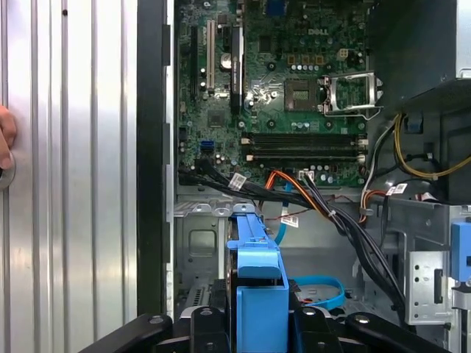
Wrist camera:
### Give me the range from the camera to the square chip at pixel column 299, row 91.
0.378 meters

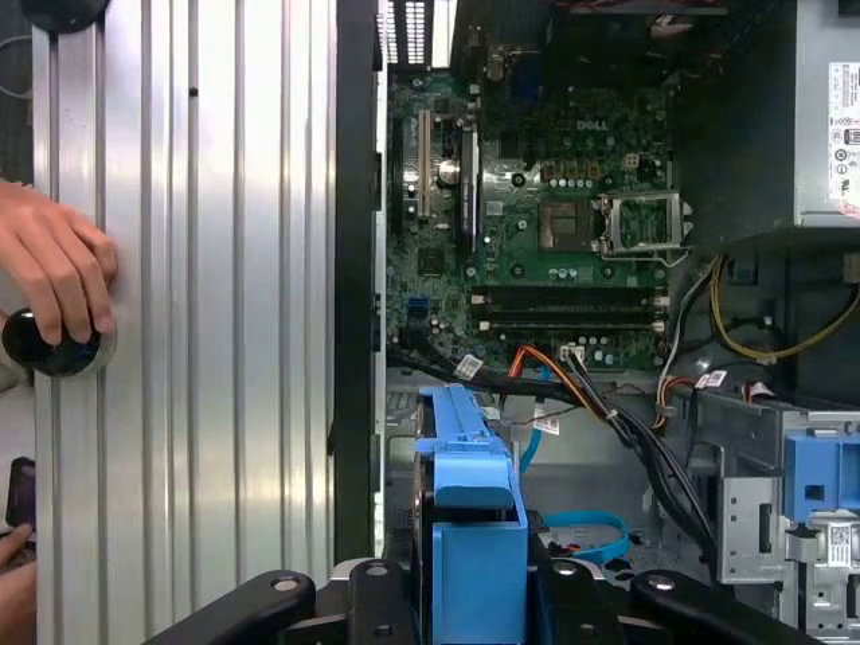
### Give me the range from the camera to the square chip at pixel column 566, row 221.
0.439 meters

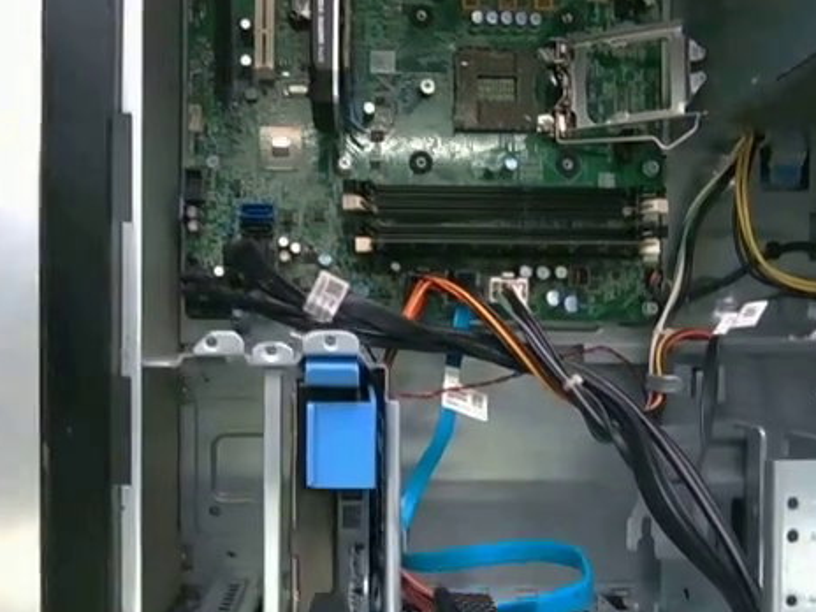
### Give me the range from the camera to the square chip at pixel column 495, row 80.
0.354 meters

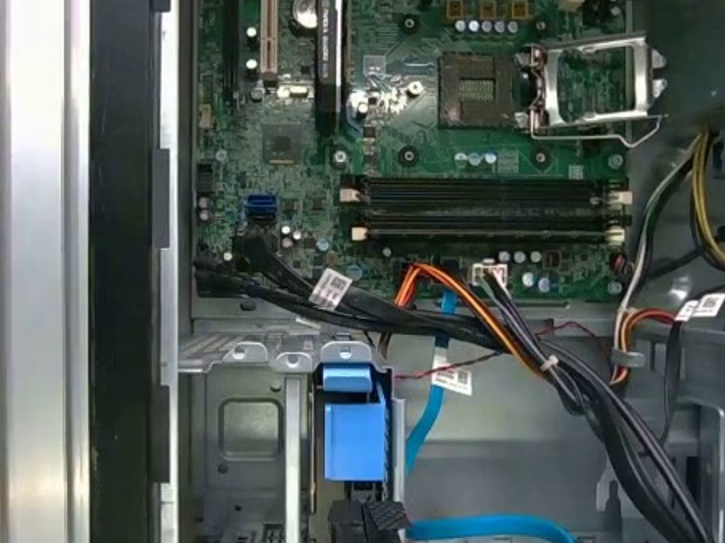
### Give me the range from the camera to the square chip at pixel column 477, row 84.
0.358 meters

